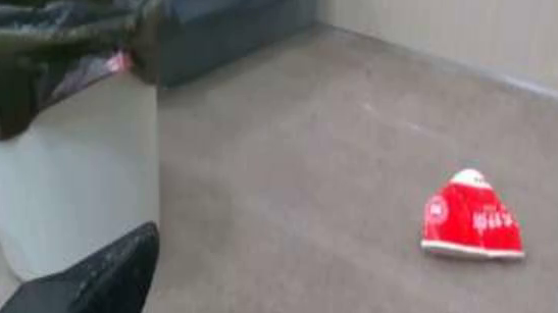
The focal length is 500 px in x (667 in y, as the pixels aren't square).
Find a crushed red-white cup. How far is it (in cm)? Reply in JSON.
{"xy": [470, 224], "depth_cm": 74.1}
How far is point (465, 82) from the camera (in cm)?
136.4
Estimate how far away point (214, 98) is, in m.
1.14
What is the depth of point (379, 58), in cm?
143.5
